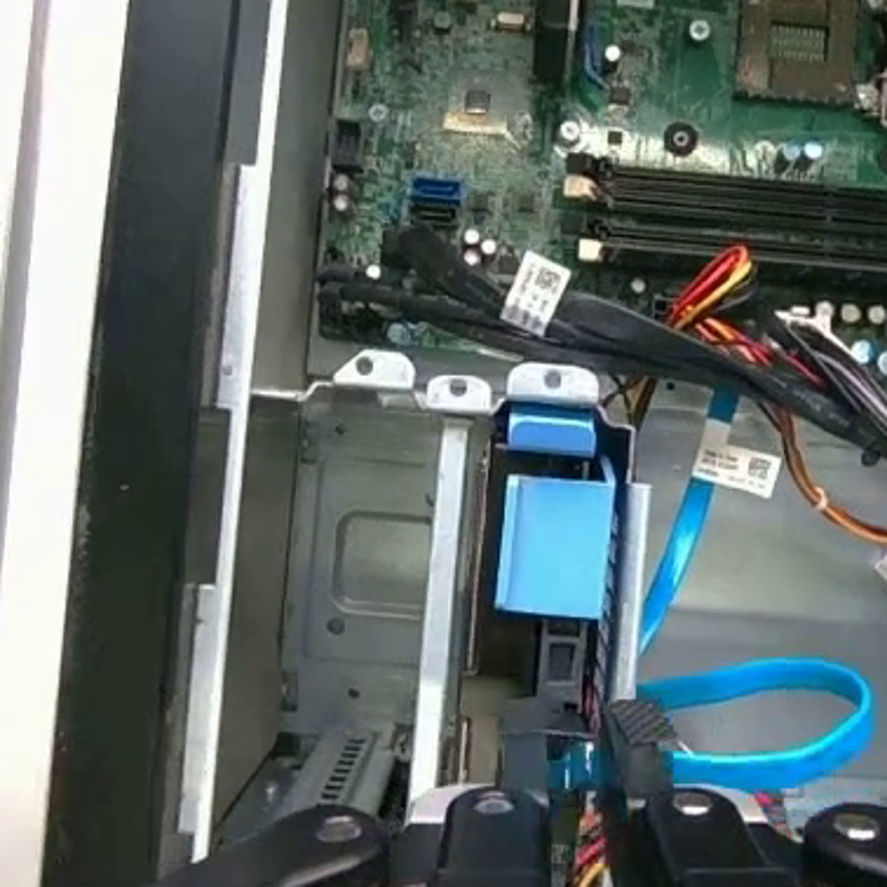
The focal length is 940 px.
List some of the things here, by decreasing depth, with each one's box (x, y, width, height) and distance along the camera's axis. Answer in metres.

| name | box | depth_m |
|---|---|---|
| blue plastic latch | [495, 474, 120, 145] | 0.179 |
| blue plastic latch | [507, 404, 89, 54] | 0.176 |

